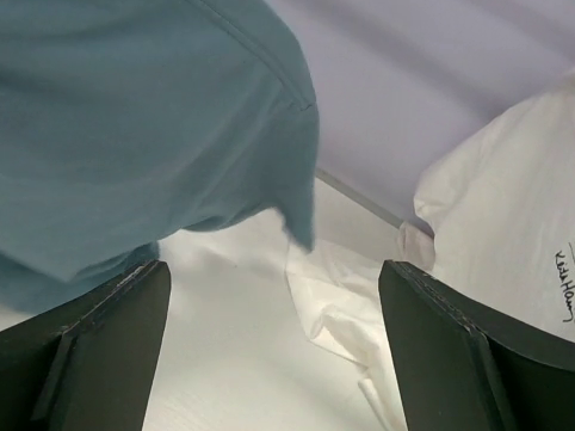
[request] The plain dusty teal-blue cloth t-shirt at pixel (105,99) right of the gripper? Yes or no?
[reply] No.
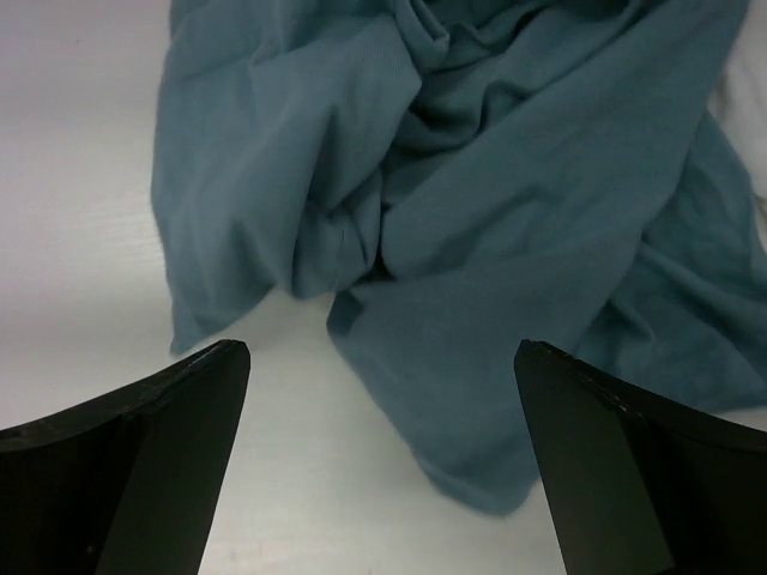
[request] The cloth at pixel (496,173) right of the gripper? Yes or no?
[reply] Yes.
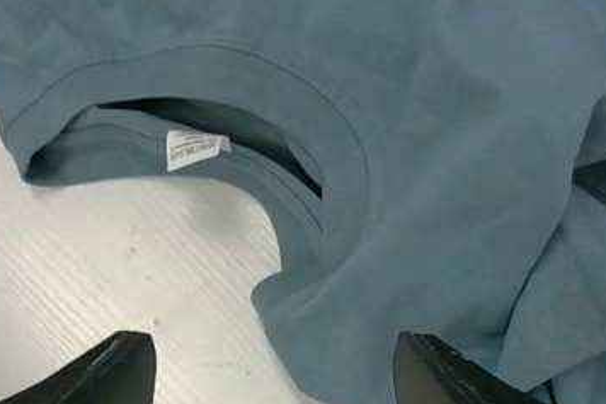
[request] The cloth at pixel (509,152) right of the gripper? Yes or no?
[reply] Yes.
